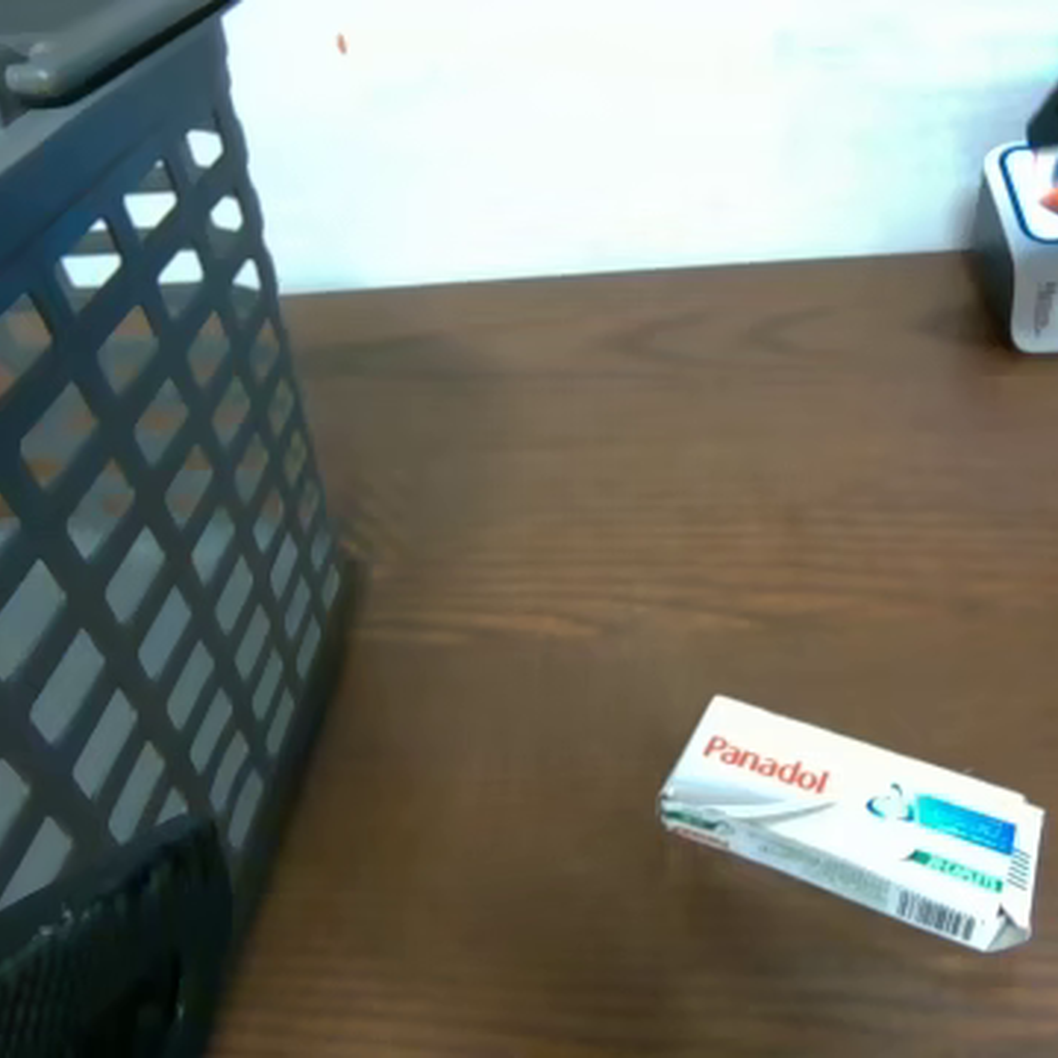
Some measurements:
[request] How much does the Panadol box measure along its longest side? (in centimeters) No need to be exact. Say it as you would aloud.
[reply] Thirteen centimetres
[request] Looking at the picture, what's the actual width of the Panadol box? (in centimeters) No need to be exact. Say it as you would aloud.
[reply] Five centimetres
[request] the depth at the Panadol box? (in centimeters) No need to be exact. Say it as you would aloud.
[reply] Thirty-three centimetres
